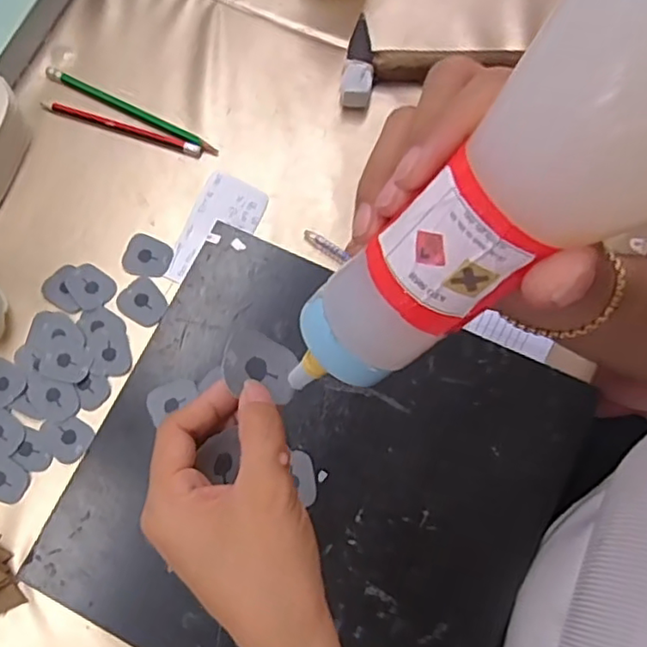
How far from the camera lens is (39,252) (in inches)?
18.65

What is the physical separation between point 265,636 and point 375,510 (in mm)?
201

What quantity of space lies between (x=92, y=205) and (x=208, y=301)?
14.3cm

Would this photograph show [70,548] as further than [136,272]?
No

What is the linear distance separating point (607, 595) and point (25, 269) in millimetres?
441

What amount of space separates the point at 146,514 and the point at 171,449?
2.9 cm

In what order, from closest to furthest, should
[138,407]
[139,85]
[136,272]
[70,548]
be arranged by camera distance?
[70,548] → [138,407] → [136,272] → [139,85]

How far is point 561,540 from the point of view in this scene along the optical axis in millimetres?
394

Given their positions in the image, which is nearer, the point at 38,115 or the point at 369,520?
the point at 369,520

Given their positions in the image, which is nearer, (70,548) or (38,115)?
(70,548)

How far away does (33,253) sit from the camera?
1.548ft

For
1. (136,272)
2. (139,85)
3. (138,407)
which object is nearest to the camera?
(138,407)

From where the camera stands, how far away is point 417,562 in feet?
1.312

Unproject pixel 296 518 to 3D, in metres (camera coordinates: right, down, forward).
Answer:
(-0.012, 0.079, 0.236)

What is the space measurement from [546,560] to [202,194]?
14.39 inches

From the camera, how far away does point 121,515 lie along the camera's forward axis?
39.0 centimetres

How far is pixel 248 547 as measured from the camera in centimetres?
22.4

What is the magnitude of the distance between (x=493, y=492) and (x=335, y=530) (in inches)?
4.34

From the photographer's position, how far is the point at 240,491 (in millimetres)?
236

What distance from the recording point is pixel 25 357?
0.442 metres

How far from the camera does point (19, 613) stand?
0.378 meters

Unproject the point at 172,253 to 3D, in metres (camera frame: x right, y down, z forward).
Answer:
(-0.123, -0.055, 0.484)

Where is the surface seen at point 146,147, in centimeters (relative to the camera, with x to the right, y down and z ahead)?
(-15.2, -14.7, 51.8)
